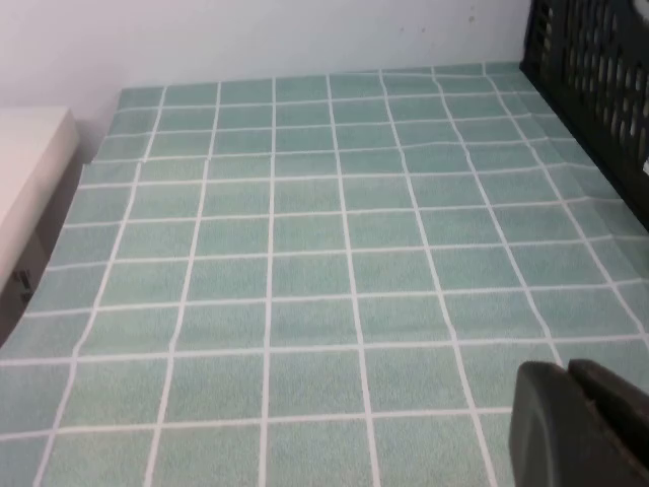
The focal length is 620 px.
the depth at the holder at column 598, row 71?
Around 43.5 centimeters.

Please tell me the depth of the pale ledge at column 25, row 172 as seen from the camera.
Around 49.0 centimeters.

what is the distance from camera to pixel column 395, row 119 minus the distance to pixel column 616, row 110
Around 8.9 centimeters.

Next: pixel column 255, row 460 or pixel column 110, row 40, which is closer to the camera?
Pixel column 255, row 460.

